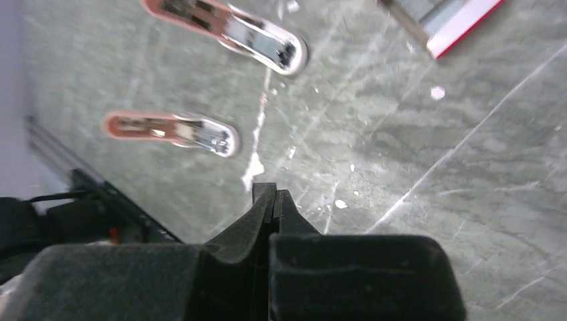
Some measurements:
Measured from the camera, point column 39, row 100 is 0.500m away.
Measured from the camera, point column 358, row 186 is 0.197m away.
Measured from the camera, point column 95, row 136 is 0.402m away.
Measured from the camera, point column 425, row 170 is 0.172m away.
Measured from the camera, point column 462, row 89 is 0.154m away.
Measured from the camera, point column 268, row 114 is 0.228m away.
